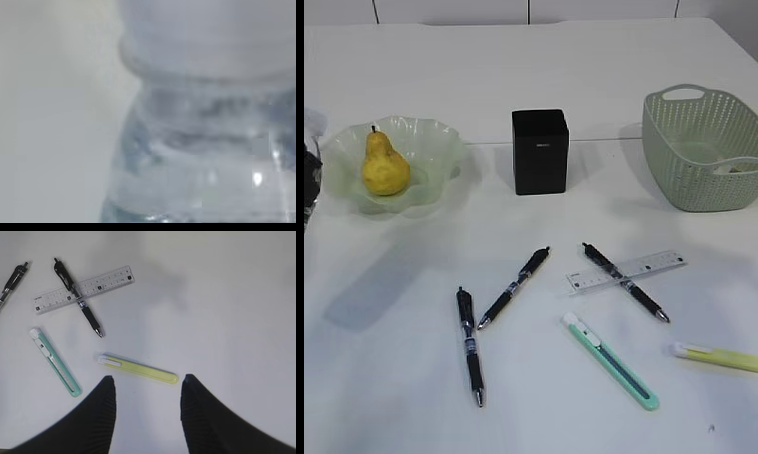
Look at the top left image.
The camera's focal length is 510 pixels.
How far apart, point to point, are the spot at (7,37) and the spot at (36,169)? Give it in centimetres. 8.0 cm
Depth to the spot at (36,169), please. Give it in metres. 0.303 m
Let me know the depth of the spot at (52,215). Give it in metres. 0.297 m
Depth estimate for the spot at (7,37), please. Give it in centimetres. 31.6 cm
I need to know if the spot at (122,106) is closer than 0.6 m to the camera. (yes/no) yes
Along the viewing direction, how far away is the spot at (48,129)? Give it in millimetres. 304 mm
